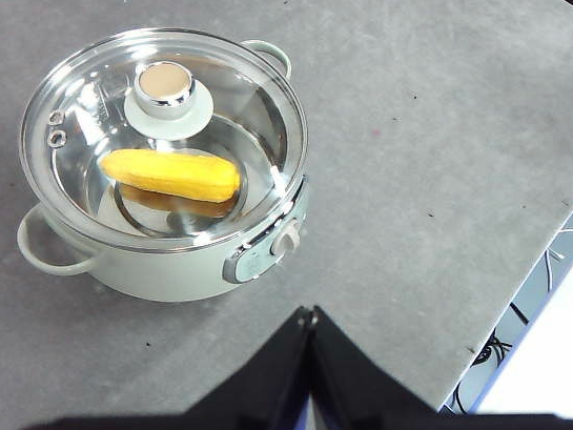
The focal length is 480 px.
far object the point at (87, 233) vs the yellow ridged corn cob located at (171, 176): The yellow ridged corn cob located at (171, 176)
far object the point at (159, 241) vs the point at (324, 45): The point at (324, 45)
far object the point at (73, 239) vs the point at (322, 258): The point at (322, 258)
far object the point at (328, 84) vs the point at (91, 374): The point at (328, 84)
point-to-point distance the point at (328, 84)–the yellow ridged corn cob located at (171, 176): 29 cm
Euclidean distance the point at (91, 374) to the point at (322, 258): 25 cm
